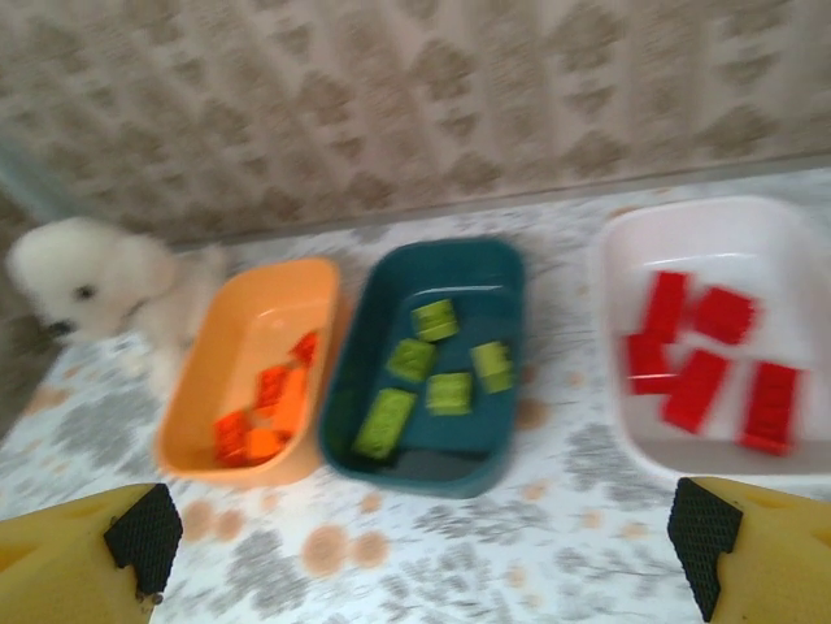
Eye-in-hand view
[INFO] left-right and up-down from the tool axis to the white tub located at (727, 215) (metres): right: 0.268, down: 0.036
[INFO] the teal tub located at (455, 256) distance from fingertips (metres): 0.430
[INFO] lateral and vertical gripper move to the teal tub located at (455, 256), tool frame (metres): right: 0.038, down: 0.095
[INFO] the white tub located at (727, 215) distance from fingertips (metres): 0.448
